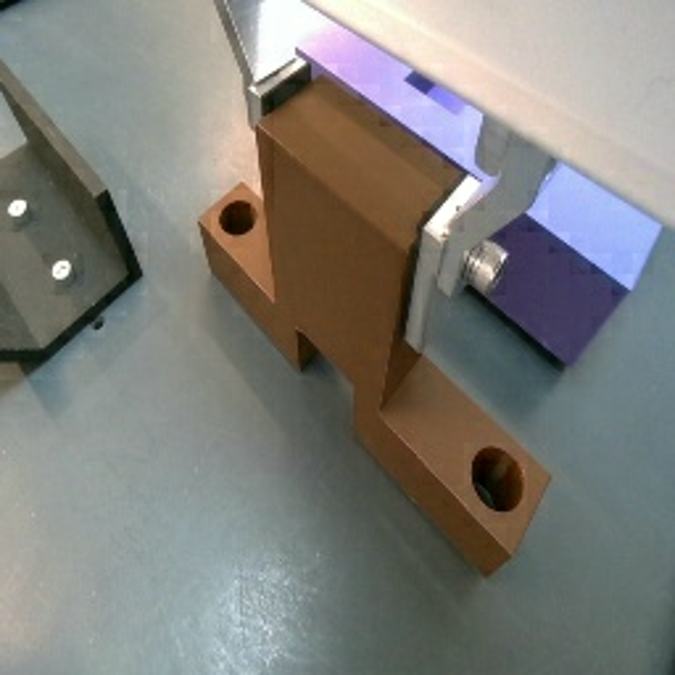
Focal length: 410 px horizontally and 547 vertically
distance camera the spot at (259, 628)
I need it in millimetres. Leave out the unit.
=> 162
What is the depth value of the grey floor @ (185, 528), in millimetres? Leave out the unit. (Use 'unknown' if it's out of view.)
=> 177
